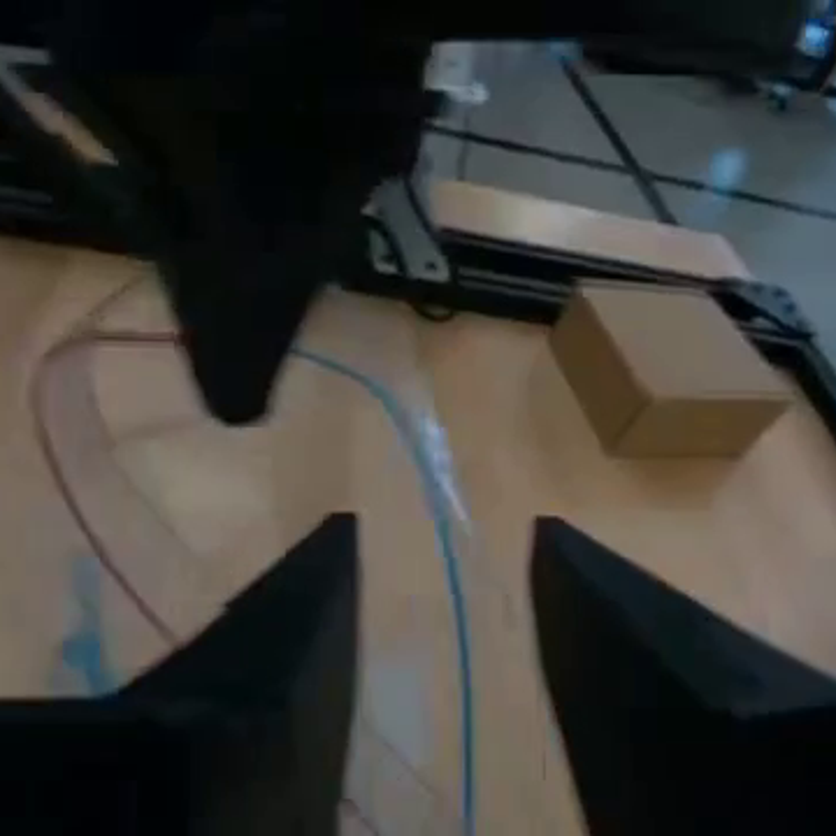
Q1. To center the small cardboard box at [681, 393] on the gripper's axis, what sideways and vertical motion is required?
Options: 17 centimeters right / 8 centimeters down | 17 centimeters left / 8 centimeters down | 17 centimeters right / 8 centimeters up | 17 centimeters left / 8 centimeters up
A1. 17 centimeters right / 8 centimeters down

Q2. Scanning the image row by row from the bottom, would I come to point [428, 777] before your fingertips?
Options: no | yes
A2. yes

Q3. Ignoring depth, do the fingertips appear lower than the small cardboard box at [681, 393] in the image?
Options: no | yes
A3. yes

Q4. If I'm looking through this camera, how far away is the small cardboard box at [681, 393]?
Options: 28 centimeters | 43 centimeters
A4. 43 centimeters

